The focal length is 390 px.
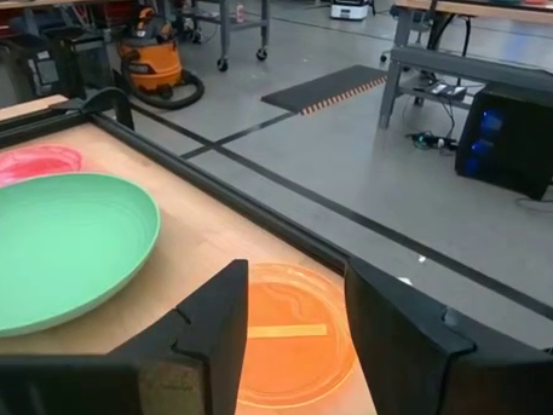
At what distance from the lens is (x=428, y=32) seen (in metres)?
2.879

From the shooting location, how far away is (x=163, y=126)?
259.7 cm

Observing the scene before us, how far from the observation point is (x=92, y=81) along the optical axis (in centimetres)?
264.1

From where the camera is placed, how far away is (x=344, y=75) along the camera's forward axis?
3566 mm

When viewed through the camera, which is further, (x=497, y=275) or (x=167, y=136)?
(x=167, y=136)

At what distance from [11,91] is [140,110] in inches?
37.36

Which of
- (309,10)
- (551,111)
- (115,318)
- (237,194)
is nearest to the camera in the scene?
(115,318)

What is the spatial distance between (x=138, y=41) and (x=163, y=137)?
2.730 ft

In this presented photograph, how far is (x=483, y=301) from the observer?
5.113 feet

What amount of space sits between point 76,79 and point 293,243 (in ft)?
8.567

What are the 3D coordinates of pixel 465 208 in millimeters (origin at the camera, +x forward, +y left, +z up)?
(2055, -963, -6)

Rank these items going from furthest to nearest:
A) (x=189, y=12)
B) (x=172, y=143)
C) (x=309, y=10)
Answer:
1. (x=309, y=10)
2. (x=189, y=12)
3. (x=172, y=143)

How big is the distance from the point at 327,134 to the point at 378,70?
1.505 meters

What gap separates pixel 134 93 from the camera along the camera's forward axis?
2863 millimetres

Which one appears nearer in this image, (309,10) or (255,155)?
(255,155)

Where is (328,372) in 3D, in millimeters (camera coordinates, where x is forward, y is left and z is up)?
(332, -43, -138)

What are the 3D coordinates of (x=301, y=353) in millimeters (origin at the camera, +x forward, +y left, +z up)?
(345, -22, -128)

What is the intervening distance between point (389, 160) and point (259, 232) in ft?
6.825

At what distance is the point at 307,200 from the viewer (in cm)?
201.3

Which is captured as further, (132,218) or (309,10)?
(309,10)

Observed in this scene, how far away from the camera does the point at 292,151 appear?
241.4cm

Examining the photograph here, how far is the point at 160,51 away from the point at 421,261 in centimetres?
231.3

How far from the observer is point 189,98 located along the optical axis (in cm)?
290.8
